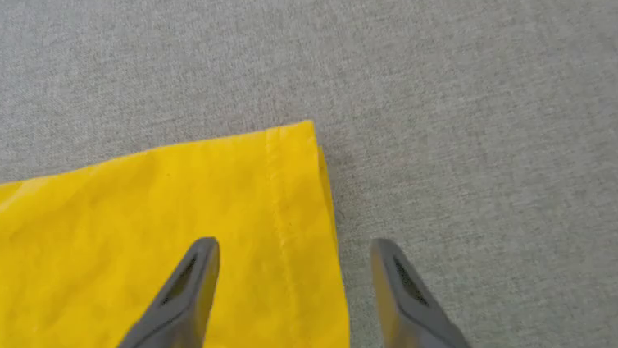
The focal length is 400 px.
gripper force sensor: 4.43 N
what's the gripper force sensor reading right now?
the gripper force sensor is reading 4.43 N.
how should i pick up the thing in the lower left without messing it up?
pinch it gently near the edge and lift slowly so it doesn't bunch up or unfold.
What distance separates the hem at pixel (293, 246) from pixel (221, 221)? Answer in a sentence.
A straight line from the hem at pixel (293, 246) to pixel (221, 221) would be 0.025 metres long.
what depth is the hem at pixel (293, 246) at
Answer in a sentence.
Relative to the camera, the hem at pixel (293, 246) sits at a depth of 0.126 metres.
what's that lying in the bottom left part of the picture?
a folded piece of yellow fabric
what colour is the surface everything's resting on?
grey
